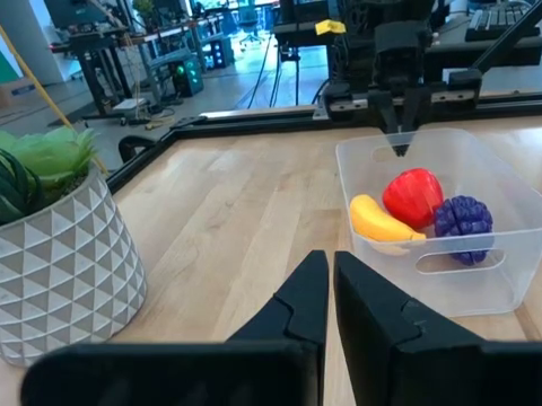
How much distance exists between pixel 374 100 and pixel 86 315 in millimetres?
366

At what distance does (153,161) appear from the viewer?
2.240ft

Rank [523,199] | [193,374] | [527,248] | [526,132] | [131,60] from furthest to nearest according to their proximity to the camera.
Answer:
1. [131,60]
2. [526,132]
3. [523,199]
4. [527,248]
5. [193,374]

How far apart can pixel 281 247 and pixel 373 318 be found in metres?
0.33

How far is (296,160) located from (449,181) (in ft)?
0.84

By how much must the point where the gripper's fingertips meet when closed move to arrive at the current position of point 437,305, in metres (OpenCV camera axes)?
(0.107, 0.057, 0.156)

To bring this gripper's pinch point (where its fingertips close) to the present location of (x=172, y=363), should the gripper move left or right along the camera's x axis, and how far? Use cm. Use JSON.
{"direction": "left", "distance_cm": 2.8}

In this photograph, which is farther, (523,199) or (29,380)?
(523,199)

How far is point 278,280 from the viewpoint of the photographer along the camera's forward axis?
34.8cm

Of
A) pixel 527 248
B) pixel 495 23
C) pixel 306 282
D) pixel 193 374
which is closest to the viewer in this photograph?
pixel 193 374

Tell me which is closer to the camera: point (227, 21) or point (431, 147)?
point (431, 147)

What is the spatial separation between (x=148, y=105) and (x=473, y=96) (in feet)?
13.10

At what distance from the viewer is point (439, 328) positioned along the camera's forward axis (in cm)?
6.0

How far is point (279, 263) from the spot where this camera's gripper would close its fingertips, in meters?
0.27

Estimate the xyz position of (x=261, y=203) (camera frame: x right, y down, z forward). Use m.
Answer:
(-0.012, 0.001, 0.482)

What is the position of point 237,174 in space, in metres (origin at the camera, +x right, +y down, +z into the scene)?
(-0.051, -0.045, 0.574)

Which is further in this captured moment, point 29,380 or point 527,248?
point 527,248

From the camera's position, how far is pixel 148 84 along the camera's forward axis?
14.367 ft

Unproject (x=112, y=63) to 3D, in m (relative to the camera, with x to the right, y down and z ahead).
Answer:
(-1.720, -1.519, 4.112)

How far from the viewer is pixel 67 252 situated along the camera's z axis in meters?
0.28

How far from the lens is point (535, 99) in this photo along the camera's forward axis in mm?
610

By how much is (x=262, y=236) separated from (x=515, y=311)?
0.25 m

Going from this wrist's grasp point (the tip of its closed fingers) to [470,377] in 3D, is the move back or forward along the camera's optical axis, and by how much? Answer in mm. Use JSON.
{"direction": "back", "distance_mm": 71}

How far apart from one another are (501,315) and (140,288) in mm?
309

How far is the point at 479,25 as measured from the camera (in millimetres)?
882

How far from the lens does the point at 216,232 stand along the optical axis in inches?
17.30

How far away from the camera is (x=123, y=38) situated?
3.81m
